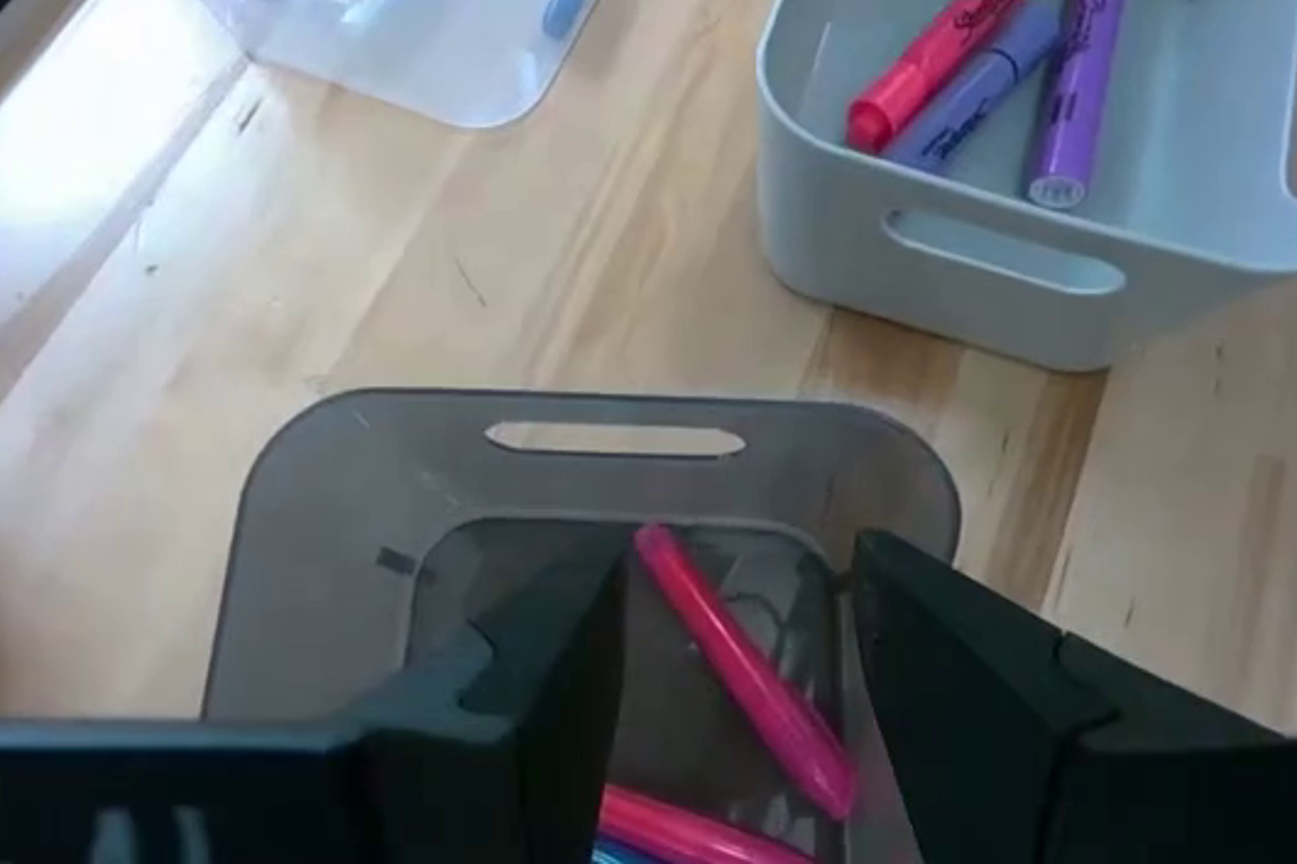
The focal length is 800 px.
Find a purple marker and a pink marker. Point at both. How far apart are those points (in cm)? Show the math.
Purple marker: at (1077, 81), depth ≈ 26.0 cm
Pink marker: at (801, 740), depth ≈ 20.4 cm
Difference in the image plane ≈ 22.0 cm
Depth difference = 26.0 − 20.4 = 5.6 cm
Total distance = √(difference in the image plane² + depth difference²) = √(22.0² + 5.6²) = 22.7 cm
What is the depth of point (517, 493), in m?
0.218
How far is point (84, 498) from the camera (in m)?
0.237
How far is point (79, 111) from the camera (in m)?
0.278
